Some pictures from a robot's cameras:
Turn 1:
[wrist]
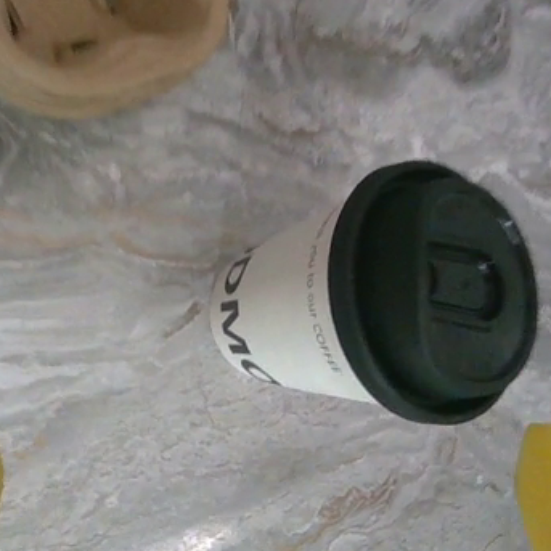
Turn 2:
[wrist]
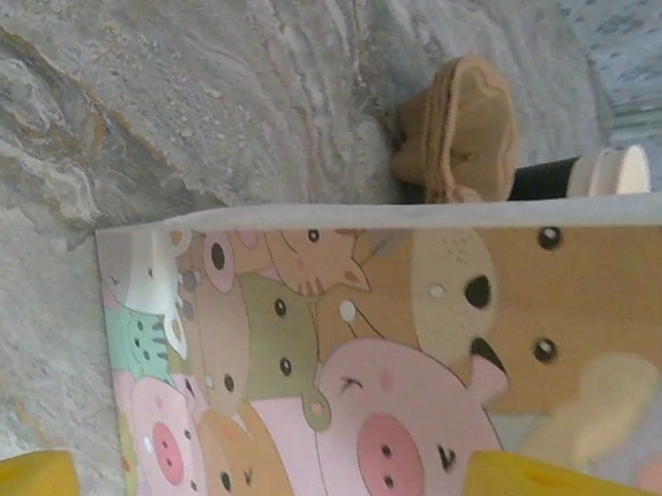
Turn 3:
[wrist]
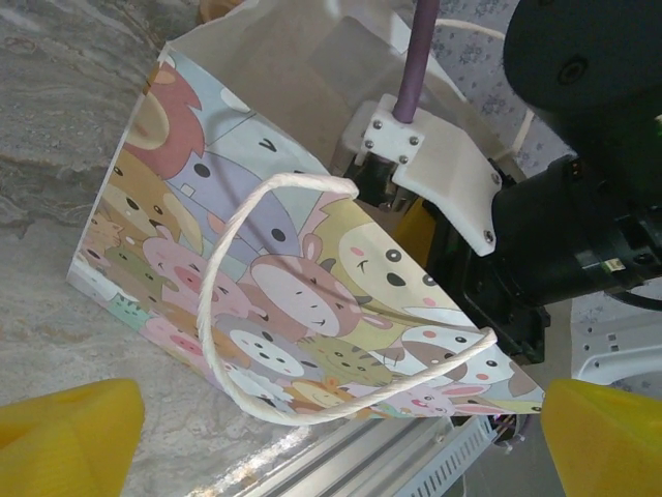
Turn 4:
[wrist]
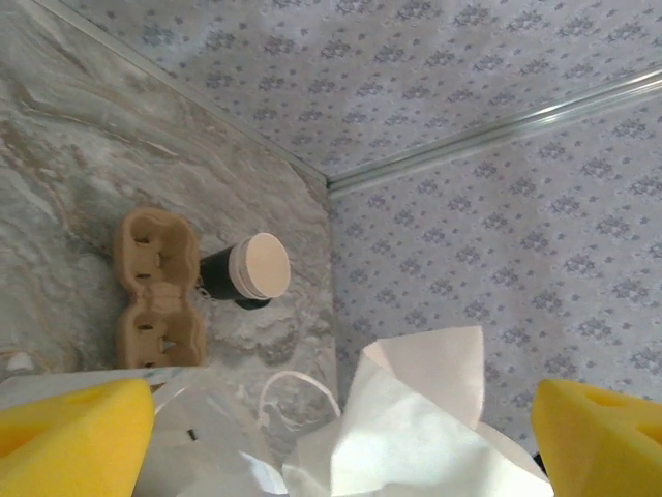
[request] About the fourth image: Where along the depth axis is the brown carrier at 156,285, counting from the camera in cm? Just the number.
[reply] 47.7
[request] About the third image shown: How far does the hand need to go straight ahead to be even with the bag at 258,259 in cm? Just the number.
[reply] 8.5
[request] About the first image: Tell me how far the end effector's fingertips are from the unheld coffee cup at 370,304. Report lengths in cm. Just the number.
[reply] 10.4
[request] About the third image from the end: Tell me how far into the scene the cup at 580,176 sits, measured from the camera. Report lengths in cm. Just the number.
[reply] 39.3
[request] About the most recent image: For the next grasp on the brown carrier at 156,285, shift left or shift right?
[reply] left
